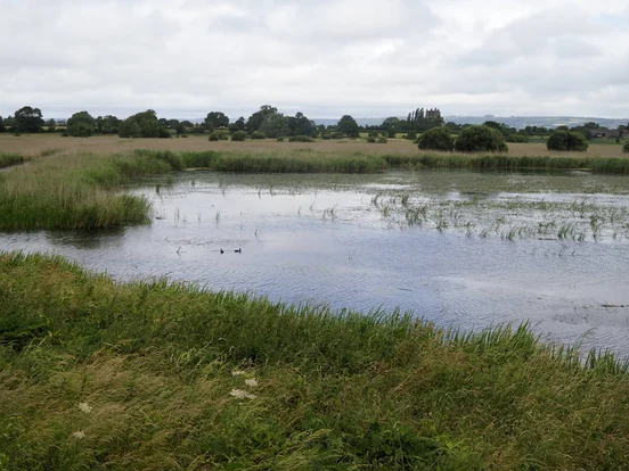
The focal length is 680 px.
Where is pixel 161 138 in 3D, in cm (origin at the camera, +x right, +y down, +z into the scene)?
(-1244, -791, 5481)

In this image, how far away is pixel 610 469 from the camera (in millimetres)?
4627

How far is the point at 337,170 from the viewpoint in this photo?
35.8m

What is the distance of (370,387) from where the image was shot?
584 centimetres

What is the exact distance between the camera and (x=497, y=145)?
42.3 metres

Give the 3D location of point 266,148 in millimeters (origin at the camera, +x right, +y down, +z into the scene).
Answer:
(-2947, -5301, 41166)

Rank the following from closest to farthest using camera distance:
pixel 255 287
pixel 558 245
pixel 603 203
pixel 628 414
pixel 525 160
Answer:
pixel 628 414 → pixel 255 287 → pixel 558 245 → pixel 603 203 → pixel 525 160

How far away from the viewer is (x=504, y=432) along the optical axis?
201 inches

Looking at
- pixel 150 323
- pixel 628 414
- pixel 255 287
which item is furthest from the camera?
pixel 255 287

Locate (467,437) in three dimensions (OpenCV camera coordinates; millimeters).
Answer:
(1095, 1445, 4852)

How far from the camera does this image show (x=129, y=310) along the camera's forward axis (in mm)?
7206

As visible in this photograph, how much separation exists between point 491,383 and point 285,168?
29895mm

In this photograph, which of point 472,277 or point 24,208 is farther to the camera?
point 24,208

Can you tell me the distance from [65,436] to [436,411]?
2.78m

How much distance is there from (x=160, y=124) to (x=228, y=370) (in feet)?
184

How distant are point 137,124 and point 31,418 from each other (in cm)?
5629

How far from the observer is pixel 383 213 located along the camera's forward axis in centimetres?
2002

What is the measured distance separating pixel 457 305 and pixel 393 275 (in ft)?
6.86

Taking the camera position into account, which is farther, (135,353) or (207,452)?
(135,353)

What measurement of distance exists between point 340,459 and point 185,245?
10.6 m

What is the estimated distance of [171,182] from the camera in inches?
1121

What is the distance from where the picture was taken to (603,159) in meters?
37.7
